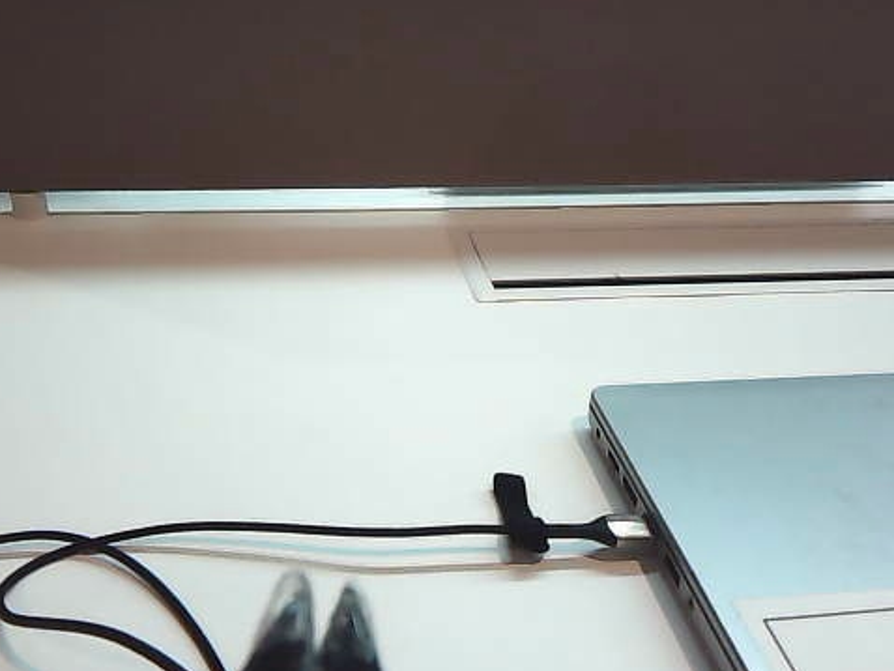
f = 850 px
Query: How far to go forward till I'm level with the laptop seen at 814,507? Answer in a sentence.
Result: The forward distance from the fingertips along the gripper's axis to the laptop seen at 814,507 is 0.182 m.
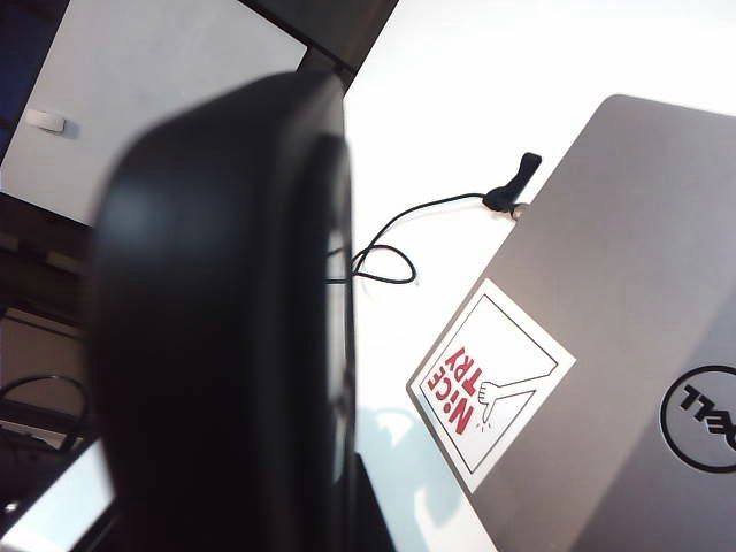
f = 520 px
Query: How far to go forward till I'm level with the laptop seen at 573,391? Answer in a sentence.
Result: The forward distance from the fingertips along the gripper's axis to the laptop seen at 573,391 is 0.124 m.
